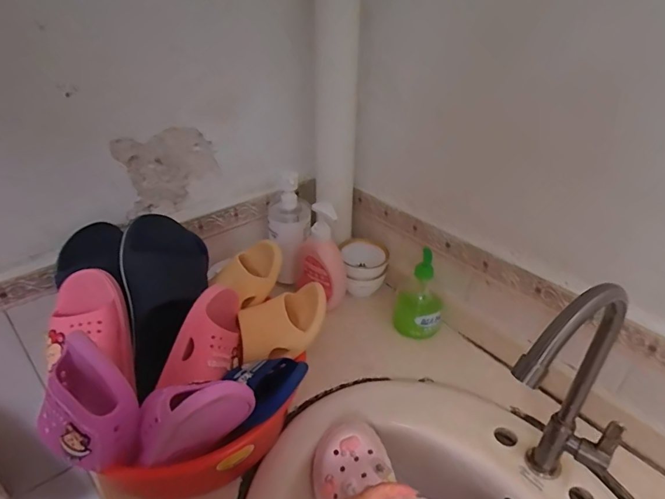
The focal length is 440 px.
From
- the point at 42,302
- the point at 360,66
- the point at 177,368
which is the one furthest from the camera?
the point at 360,66

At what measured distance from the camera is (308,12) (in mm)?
722

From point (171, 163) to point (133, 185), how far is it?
7.3 cm

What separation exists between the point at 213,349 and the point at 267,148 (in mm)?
410

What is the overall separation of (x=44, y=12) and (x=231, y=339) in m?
0.44

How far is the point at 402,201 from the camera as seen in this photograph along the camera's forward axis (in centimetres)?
84.7

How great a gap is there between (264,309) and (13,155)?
1.310 feet

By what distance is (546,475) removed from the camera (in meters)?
0.55

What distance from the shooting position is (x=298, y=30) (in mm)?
741

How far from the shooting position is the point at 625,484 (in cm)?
55.4

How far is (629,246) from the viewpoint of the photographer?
58.4cm

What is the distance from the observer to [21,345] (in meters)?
0.69

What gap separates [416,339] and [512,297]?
0.573 ft

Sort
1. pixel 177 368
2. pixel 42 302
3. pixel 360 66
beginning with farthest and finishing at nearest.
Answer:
pixel 360 66
pixel 42 302
pixel 177 368

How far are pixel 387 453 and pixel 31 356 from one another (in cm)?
59.4

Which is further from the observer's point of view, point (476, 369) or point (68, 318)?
point (476, 369)

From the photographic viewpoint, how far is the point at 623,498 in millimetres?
545

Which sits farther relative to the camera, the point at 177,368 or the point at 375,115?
the point at 375,115

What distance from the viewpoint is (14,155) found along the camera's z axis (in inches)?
22.91

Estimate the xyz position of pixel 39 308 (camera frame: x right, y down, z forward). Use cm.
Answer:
(-46.3, 9.4, 67.9)

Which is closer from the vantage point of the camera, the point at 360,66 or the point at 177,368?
the point at 177,368

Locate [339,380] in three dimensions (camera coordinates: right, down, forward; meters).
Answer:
(0.011, 0.212, 0.713)

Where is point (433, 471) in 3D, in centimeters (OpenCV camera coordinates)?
(13.4, 29.7, 58.9)
